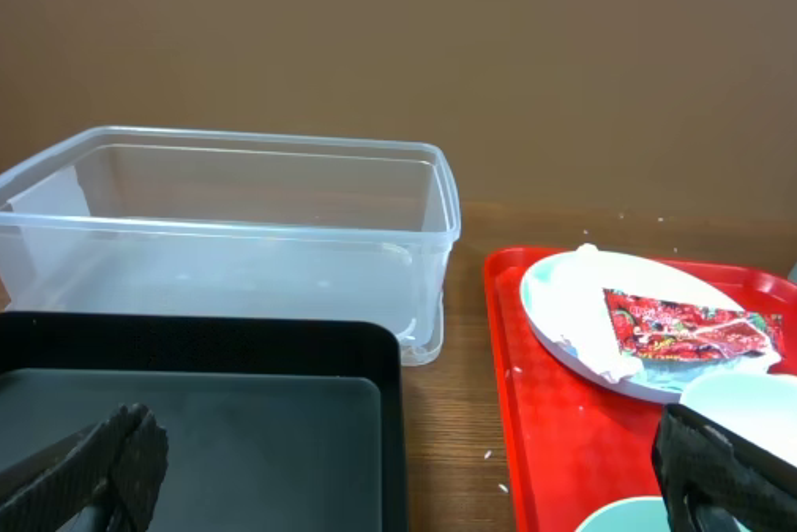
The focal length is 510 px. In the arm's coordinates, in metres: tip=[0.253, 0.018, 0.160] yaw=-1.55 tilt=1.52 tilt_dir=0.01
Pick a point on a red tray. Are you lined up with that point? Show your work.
Red tray: at (578, 428)
Spot straight below the gripper: below the picture
Offset right in the picture ≈ 0.120 m
Offset up in the picture ≈ 0.159 m
Picture right, in the arm's axes = (cos(yaw), sin(yaw)) = (cos(-1.55), sin(-1.55)) = (0.021, -1.000)
Picture up, in the arm's axes = (-sin(yaw), cos(yaw)) = (1.000, 0.021)
Move = offset right × picture right + offset up × picture up = 0.120 × (0.021, -1.000) + 0.159 × (1.000, 0.021) = (0.162, -0.117) m
New position = tip + move = (0.253, 0.018) + (0.162, -0.117) = (0.415, -0.099) m
Distance to move = √(0.162² + (-0.117)²) = 0.200 m
Lined up (within 0.02 m)? 0.200 ≥ 0.02, so no
